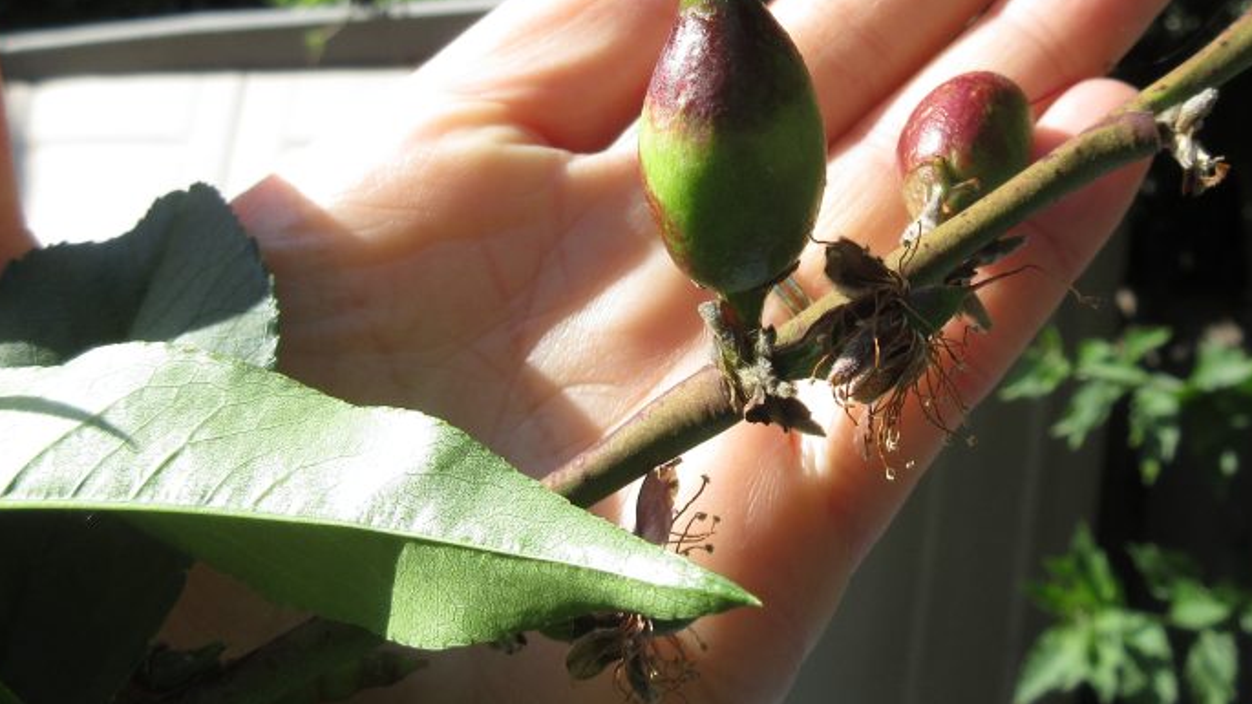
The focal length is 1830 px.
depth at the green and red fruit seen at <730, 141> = 14.3 cm
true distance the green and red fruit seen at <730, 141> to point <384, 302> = 10.0 cm
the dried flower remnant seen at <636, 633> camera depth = 15.9 cm
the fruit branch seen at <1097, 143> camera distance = 14.8 cm
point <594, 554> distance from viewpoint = 13.0 cm
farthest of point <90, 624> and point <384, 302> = point <384, 302>
